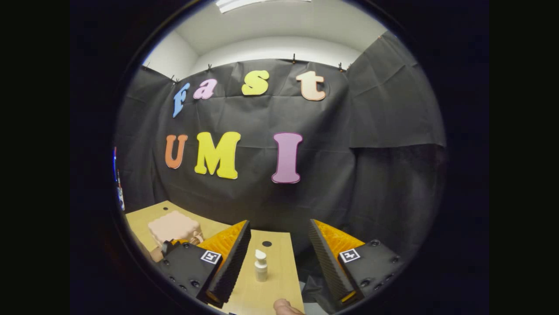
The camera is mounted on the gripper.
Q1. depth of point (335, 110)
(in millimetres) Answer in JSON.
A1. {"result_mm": 792}

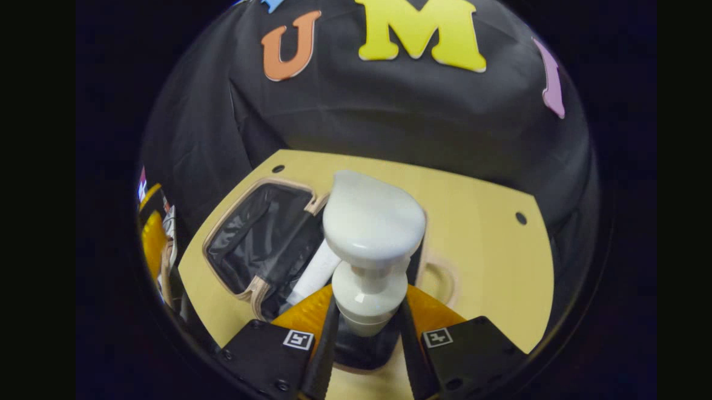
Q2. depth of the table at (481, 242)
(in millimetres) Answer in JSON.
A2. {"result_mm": 335}

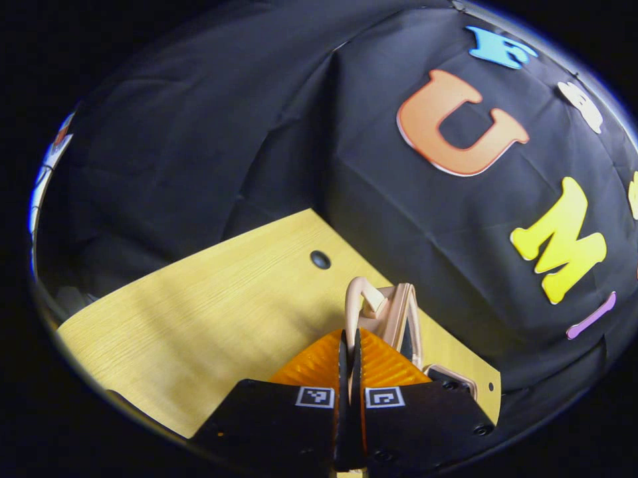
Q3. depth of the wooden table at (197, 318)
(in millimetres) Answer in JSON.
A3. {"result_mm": 236}

